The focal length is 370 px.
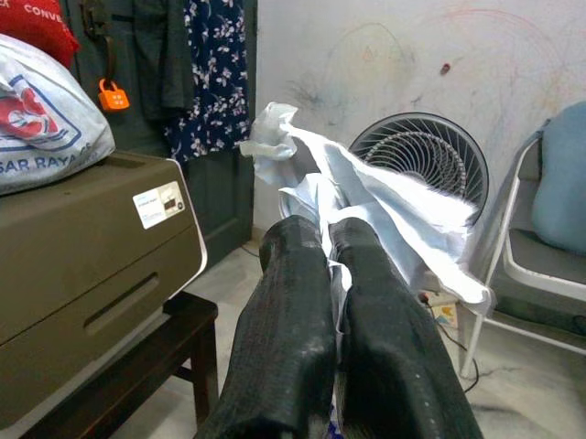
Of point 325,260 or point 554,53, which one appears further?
point 554,53

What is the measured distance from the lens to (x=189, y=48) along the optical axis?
42.74 inches

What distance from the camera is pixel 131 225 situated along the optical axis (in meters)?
0.51

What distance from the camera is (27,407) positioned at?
0.38m

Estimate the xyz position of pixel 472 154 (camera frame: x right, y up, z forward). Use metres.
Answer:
(0.309, 0.106, 0.636)

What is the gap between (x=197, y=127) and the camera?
47.18 inches

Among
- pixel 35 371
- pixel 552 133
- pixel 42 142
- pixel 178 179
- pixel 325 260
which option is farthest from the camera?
pixel 552 133

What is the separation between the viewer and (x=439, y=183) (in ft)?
2.16

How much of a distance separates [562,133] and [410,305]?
4.344 feet

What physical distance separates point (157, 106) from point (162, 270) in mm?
662

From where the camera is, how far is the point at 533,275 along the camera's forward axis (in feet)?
3.11

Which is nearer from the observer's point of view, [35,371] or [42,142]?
[35,371]

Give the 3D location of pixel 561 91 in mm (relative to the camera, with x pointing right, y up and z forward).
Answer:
(839, 389, 1156)

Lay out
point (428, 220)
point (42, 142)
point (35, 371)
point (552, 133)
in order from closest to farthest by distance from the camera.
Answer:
1. point (428, 220)
2. point (35, 371)
3. point (42, 142)
4. point (552, 133)

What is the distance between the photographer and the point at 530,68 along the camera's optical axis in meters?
1.17

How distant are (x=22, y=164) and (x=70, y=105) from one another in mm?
117

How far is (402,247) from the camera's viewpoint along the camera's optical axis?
111mm

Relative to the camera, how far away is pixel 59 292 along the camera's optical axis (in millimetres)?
416

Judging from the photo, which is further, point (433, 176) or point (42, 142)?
point (433, 176)

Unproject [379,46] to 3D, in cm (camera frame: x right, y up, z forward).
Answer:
(31.0, 60.7, 132.5)

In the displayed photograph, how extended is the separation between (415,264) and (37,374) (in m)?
0.44

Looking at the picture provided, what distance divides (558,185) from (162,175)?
3.653 ft

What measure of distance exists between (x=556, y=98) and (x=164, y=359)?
132.8cm
